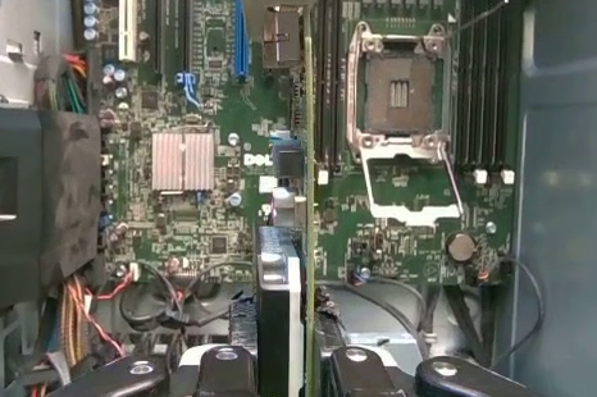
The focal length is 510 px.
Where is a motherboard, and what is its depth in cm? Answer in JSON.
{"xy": [417, 28], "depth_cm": 36.9}
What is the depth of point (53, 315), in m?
0.32
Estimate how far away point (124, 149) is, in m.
0.37
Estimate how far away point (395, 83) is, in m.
0.37
